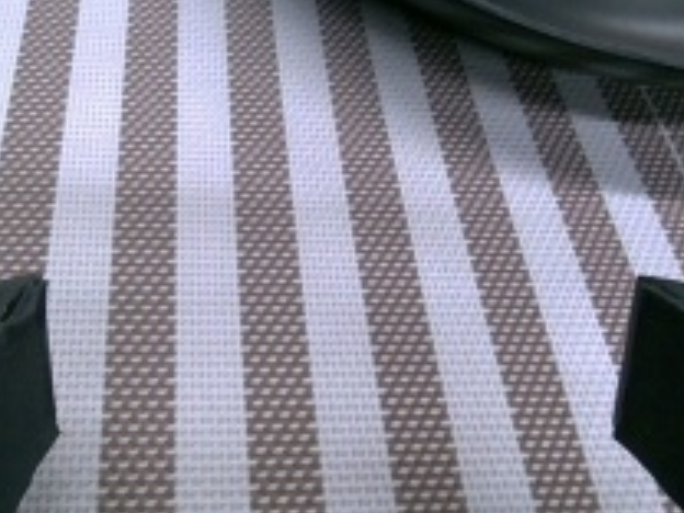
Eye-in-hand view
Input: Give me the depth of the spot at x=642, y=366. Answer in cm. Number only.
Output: 9.1
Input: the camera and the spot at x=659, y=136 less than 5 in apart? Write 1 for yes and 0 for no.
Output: 0
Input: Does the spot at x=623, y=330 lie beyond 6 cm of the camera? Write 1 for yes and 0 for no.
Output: 1
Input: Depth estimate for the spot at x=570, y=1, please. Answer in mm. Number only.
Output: 198
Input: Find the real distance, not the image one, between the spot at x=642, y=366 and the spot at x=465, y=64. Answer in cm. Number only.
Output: 10.3
